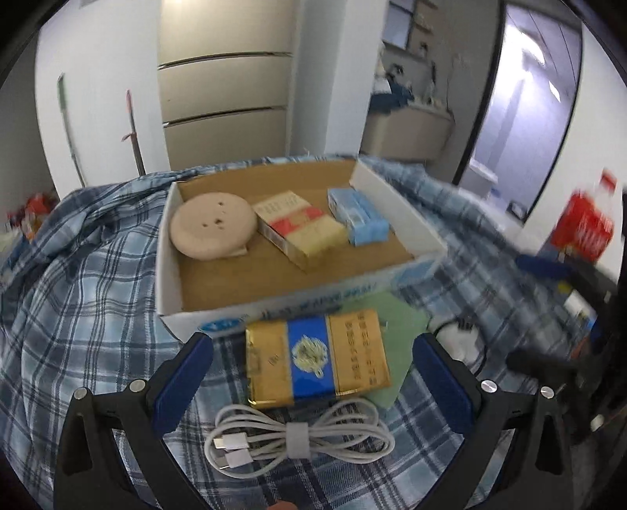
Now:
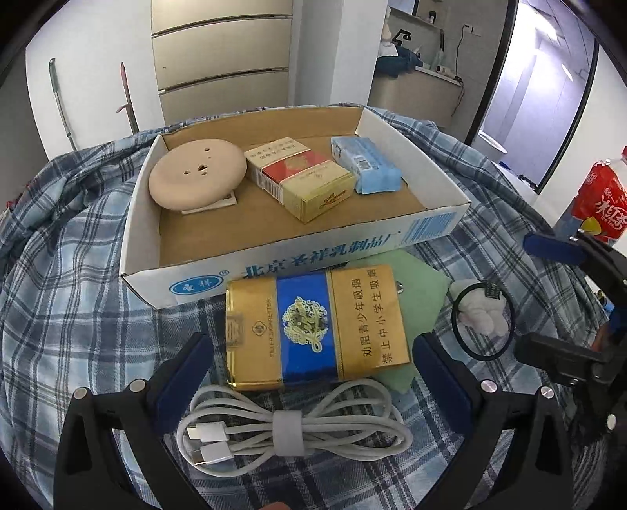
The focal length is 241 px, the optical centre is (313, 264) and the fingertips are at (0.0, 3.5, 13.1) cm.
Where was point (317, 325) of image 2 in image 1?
[319, 357]
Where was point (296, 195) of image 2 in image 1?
[299, 249]
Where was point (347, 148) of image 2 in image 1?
[341, 202]
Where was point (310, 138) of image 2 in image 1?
[310, 190]
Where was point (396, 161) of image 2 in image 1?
[385, 212]
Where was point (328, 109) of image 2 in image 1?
[326, 162]
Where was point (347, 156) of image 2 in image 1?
[341, 210]
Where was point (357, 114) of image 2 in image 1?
[351, 166]
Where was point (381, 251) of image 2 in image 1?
[371, 294]
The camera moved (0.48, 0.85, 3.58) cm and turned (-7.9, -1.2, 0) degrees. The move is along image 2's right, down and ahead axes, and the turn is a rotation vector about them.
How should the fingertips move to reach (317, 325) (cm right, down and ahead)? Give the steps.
In image 1: (319, 357)
Lens distortion: small
With the camera's turn undone = (319, 357) rotated by (7.9, 1.2, 0) degrees = (324, 321)
Disparity in x = 324 - 317 = 7 px, too small to triangulate
Estimated depth ~ 10.8 cm
Right of the camera = (x - centre x) * depth / focal length = (317 - 313) * 10.8 / 241 = 0.2 cm
Down from the camera = (y - centre y) * depth / focal length = (325 - 264) * 10.8 / 241 = 2.7 cm
Offset = (right, down, depth) - fingertips = (0.2, 2.7, 10.8) - (0.0, 3.5, 13.1) = (0.2, -0.8, -2.3) cm
If I closed now, would that point be between the fingertips? maybe
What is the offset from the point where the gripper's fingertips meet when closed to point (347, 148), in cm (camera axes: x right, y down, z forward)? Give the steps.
In image 1: (341, 202)
Lens distortion: too large to triangulate
Estimated depth ~ 21.1 cm
Right of the camera ~ 3.2 cm
Down from the camera ~ -11.1 cm
Offset = (right, down, depth) - fingertips = (3.2, -11.1, 21.1) - (0.0, 3.5, 13.1) = (3.2, -14.6, 8.0) cm
If I closed now, would that point be between the fingertips? no
